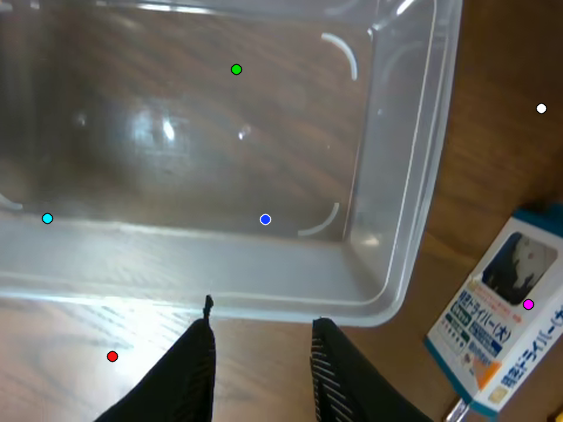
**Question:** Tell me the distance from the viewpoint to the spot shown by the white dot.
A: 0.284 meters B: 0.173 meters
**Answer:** A

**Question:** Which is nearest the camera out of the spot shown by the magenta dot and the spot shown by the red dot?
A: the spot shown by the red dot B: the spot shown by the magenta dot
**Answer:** B

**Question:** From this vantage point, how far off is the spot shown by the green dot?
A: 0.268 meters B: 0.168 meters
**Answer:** A

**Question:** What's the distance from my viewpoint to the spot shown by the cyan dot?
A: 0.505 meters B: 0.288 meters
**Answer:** B

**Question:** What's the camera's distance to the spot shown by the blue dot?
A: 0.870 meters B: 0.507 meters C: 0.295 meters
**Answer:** C

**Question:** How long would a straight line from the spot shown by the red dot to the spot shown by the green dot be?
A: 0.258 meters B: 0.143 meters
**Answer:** A

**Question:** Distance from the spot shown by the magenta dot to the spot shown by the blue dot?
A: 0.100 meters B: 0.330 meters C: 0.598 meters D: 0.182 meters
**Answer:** D

